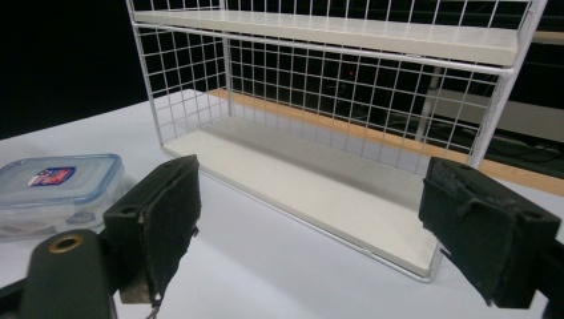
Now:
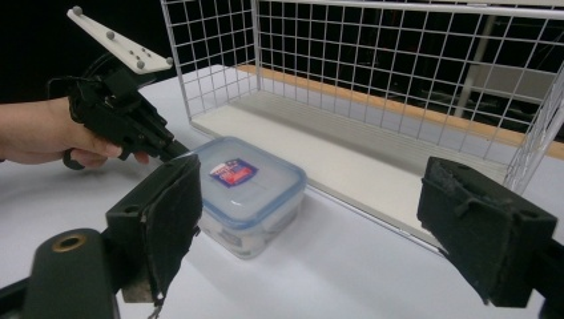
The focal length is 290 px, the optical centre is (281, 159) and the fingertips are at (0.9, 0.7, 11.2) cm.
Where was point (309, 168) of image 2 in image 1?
[278, 191]
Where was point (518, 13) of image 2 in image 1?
[450, 66]
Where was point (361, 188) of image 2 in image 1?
[327, 210]
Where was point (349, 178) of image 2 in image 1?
[316, 201]
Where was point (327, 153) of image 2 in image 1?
[296, 177]
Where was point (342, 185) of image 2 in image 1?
[309, 208]
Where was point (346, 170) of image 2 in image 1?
[313, 193]
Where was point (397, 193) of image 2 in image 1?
[361, 214]
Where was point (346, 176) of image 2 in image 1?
[313, 199]
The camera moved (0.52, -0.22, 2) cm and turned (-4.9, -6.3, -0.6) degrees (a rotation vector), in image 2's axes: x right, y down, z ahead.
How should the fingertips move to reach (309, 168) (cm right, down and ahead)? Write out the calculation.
Match in image 1: (278, 191)
Lens distortion: small
With the camera's turn undone = (278, 191) rotated by (4.9, 6.3, 0.6) degrees = (310, 166)
Disparity in y = 166 - 168 = -2 px, too small to triangulate
Estimated depth ≈ 33.6 cm
Right of the camera = (x - centre x) · depth / focal length = (309 - 281) · 33.6 / 290 = 3.2 cm
Down from the camera = (y - centre y) · depth / focal length = (168 - 159) · 33.6 / 290 = 1.0 cm
From the fingertips = (right, down, depth) - fingertips = (3.2, 1.0, 33.6) - (0.9, 0.7, 11.2) = (2.3, 0.3, 22.4) cm
Would closing now pinch that exact spot? no
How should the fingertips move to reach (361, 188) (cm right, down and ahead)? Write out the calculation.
Match in image 1: (327, 210)
Lens distortion: small
With the camera's turn undone = (327, 210) rotated by (4.9, 6.3, 0.6) degrees = (359, 186)
Disparity in x = 359 - 361 = -2 px, too small to triangulate
Estimated depth ≈ 30.4 cm
Right of the camera = (x - centre x) · depth / focal length = (361 - 281) · 30.4 / 290 = 8.4 cm
Down from the camera = (y - centre y) · depth / focal length = (188 - 159) · 30.4 / 290 = 3.0 cm
From the fingertips = (right, down, depth) - fingertips = (8.4, 3.0, 30.4) - (0.9, 0.7, 11.2) = (7.5, 2.3, 19.2) cm
Would closing now pinch that exact spot? no
